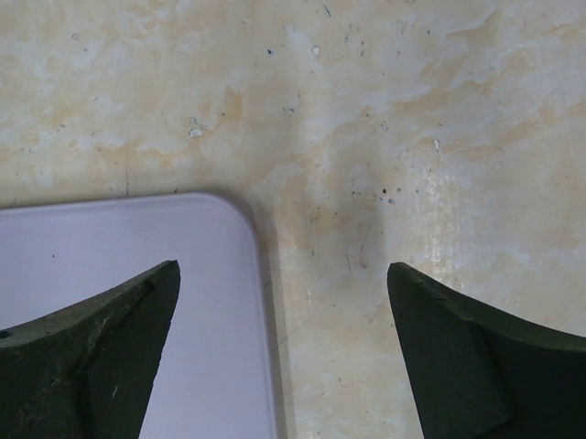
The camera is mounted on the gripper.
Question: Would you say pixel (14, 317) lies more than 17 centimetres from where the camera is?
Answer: Yep.

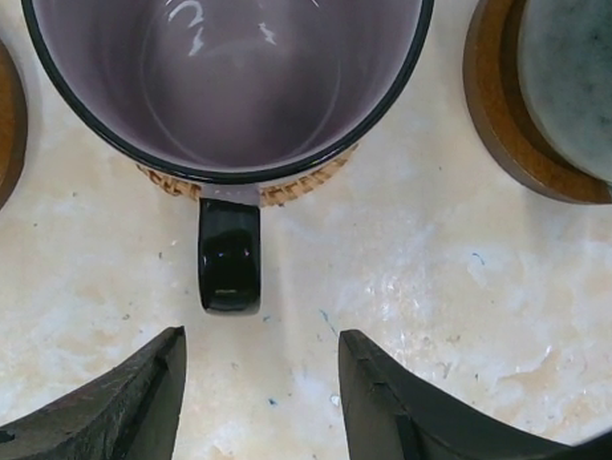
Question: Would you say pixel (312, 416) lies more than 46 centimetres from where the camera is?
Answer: Nope.

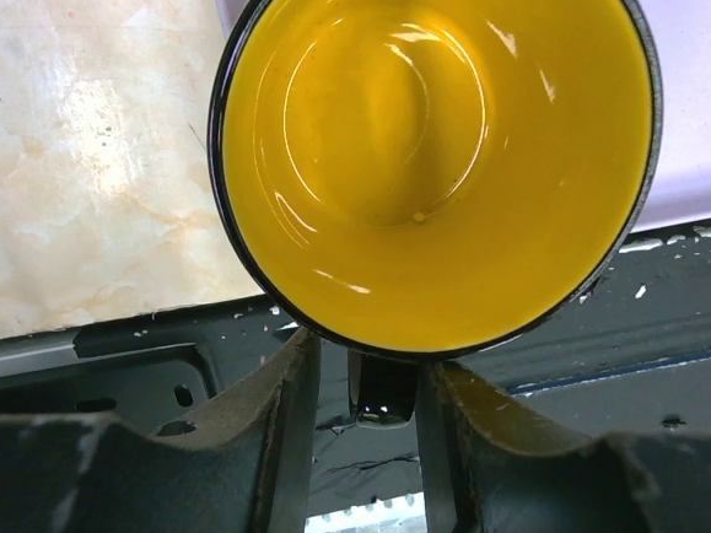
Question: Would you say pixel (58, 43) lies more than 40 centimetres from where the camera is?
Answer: Nope.

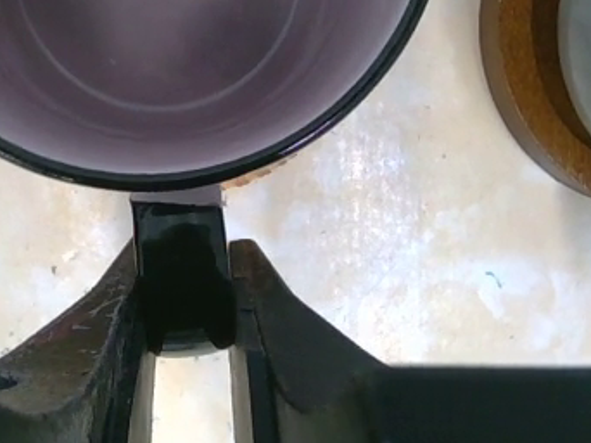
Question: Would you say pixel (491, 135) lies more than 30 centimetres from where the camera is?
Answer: Nope.

